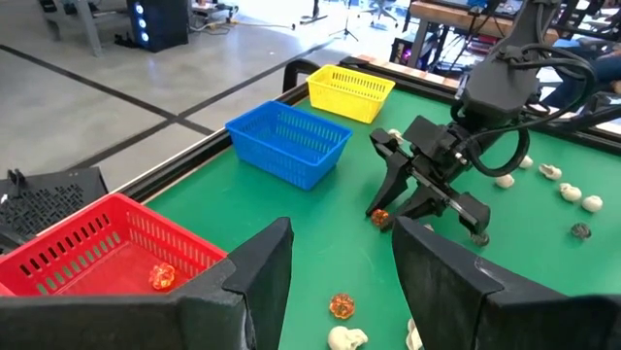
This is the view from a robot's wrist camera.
What forward advance puts the fingertips level with the white skull at x=342, y=335 in inches? Round it.
4

